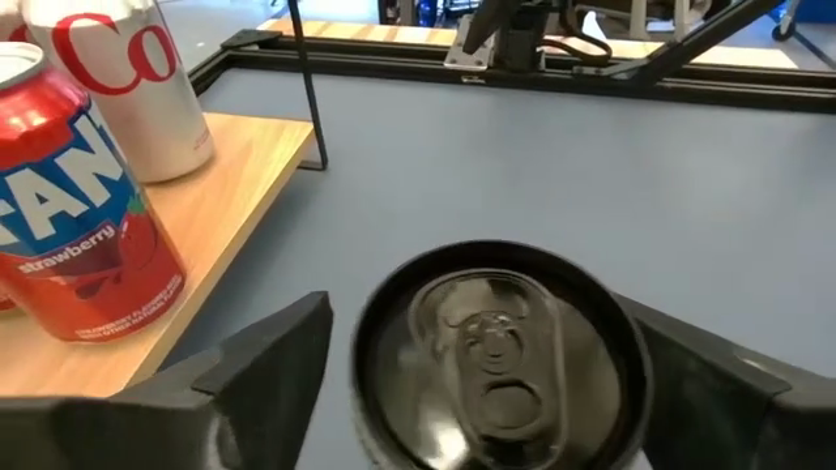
Query: How far does the canned beverage at (x=92, y=272) sit from the gripper fingertips?
Options: 68 mm | 43 mm | 166 mm | 106 mm
Result: 166 mm
